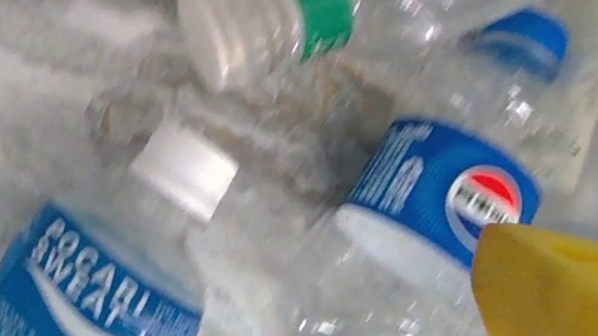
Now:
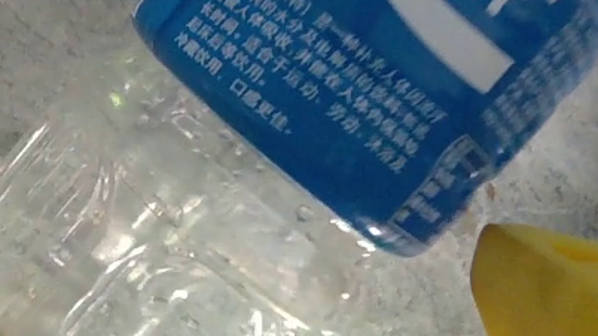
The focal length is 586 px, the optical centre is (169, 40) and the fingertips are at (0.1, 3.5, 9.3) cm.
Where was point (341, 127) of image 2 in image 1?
out of view
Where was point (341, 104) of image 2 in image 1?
out of view
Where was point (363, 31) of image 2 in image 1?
out of view
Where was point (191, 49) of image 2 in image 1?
out of view
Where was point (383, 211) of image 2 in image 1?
out of view
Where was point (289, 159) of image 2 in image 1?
out of view
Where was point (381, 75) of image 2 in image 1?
out of view
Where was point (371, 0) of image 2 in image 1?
[50, 323]
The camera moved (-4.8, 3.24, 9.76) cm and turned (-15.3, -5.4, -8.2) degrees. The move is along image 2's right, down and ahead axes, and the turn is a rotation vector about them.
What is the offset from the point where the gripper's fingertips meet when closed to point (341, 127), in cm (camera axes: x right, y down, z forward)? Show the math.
Same point in image 1: out of view, so can't triangulate
Estimated depth ≈ 7.4 cm
Right of the camera = (x − centre x) × depth / focal length = (341 − 169) × 7.4 / 586 = 2.2 cm
Down from the camera = (y − centre y) × depth / focal length = (127 − 40) × 7.4 / 586 = 1.1 cm
Offset = (right, down, depth) − fingertips = (2.2, 1.1, 7.4) − (0.1, 3.5, 9.3) = (2.1, -2.4, -1.9) cm
Is that point where the fingertips would close? no
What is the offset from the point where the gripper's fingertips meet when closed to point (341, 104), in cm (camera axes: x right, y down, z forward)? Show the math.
Same point in image 1: out of view, so can't triangulate
Estimated depth ≈ 7.4 cm
Right of the camera = (x − centre x) × depth / focal length = (341 − 169) × 7.4 / 586 = 2.2 cm
Down from the camera = (y − centre y) × depth / focal length = (104 − 40) × 7.4 / 586 = 0.8 cm
Offset = (right, down, depth) − fingertips = (2.2, 0.8, 7.4) − (0.1, 3.5, 9.3) = (2.1, -2.7, -1.9) cm
Is that point where the fingertips would close? no
